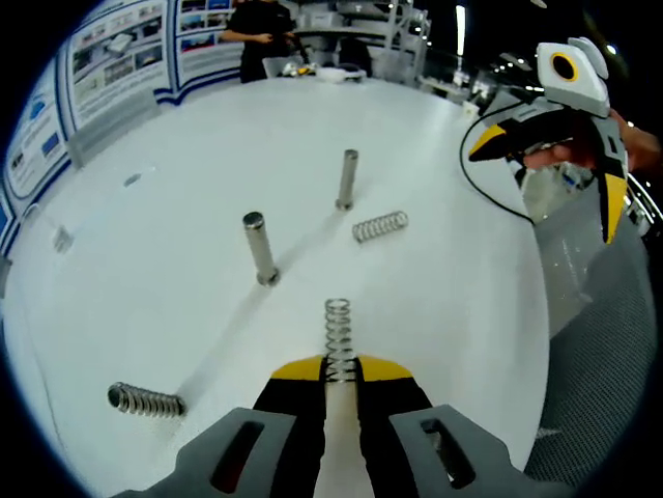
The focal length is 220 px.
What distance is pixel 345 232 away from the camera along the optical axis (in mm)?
190

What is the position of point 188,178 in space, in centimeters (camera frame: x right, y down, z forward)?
(-19.3, -9.8, 23.0)

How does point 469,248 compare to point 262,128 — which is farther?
point 262,128

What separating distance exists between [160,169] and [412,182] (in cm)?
38.0

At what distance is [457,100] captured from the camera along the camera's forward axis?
3619mm

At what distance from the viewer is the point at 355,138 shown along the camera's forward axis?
329 millimetres

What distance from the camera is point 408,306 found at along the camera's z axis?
151 mm

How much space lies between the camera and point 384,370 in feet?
0.280

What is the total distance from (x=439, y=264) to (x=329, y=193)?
0.424 ft

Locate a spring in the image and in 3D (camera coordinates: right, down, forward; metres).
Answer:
(338, 328), at (0.002, 0.047, 0.135)

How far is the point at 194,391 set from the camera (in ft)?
0.317

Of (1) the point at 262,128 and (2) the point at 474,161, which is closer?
(2) the point at 474,161

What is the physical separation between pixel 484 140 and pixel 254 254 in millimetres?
210

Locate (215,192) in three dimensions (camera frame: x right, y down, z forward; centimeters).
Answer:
(-13.3, -6.9, 21.3)

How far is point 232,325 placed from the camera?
0.130 meters

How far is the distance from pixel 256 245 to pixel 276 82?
1076 mm

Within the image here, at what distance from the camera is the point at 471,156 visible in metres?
0.157

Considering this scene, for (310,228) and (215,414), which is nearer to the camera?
(215,414)
